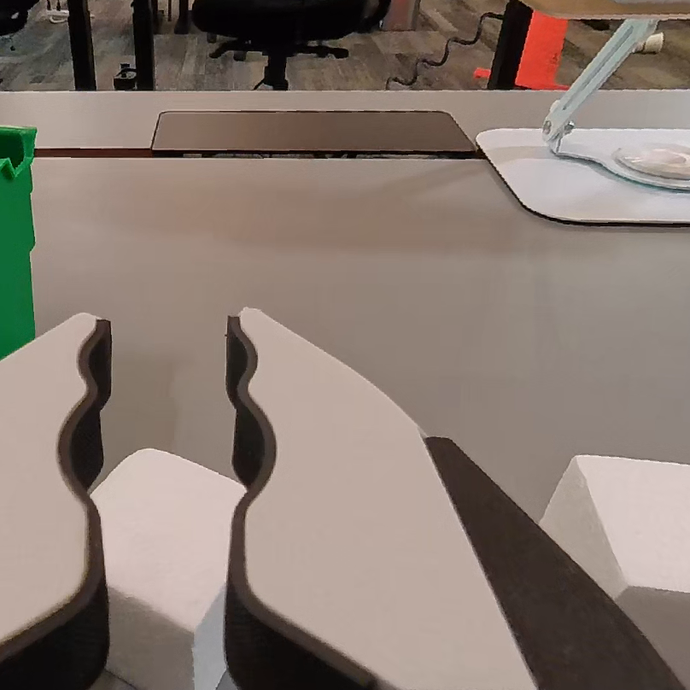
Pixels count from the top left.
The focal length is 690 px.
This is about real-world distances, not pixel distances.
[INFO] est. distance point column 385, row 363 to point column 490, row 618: 26.5 centimeters.
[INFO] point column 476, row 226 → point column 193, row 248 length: 17.9 centimeters.
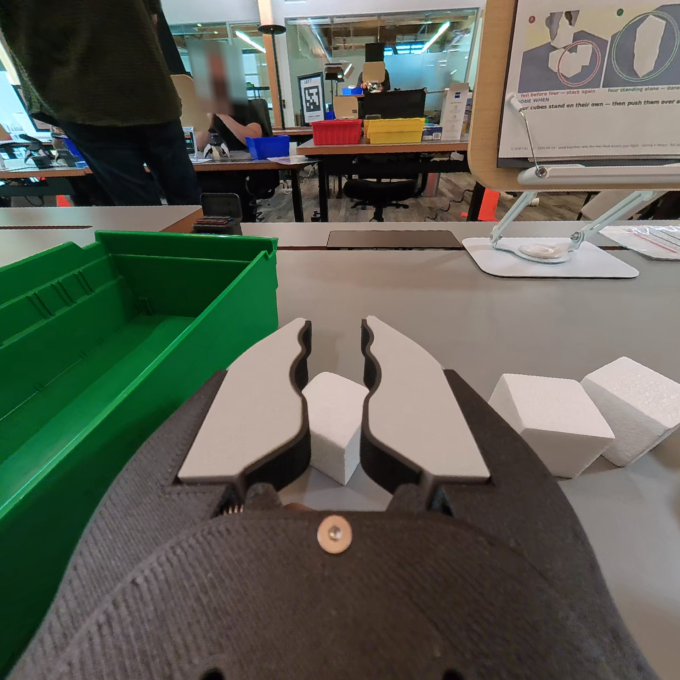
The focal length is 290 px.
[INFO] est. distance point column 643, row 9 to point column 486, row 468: 52.9 centimeters.
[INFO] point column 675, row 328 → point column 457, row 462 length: 43.7 centimeters.
